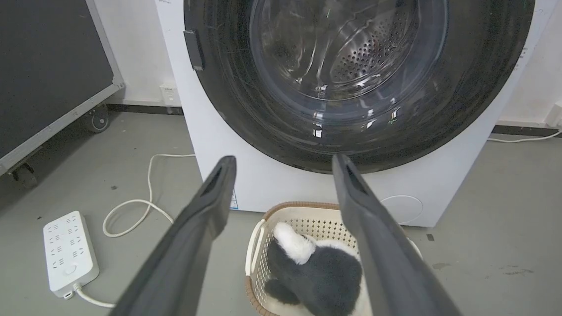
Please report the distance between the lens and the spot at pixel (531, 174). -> Roughly 789 millimetres.
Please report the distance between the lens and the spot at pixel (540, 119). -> Roughly 920 millimetres.
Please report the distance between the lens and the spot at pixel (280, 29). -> Roughly 409 millimetres.
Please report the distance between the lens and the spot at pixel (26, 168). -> Roughly 784 millimetres.
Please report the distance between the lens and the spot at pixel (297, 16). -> Roughly 397 millimetres.
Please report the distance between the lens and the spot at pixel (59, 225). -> Roughly 668 millimetres.
